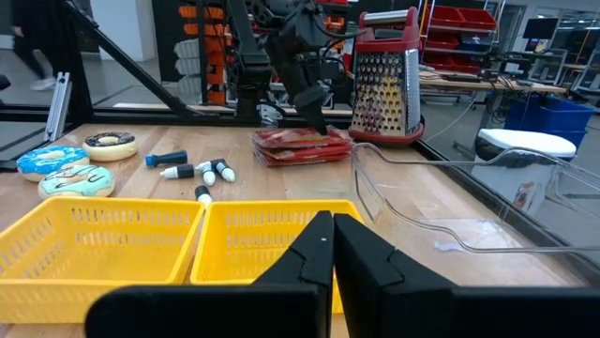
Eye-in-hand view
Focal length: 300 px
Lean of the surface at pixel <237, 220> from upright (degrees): 12
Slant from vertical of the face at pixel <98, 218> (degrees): 10
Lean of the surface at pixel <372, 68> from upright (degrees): 2
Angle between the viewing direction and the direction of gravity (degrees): 63
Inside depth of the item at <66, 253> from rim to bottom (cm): 5.3
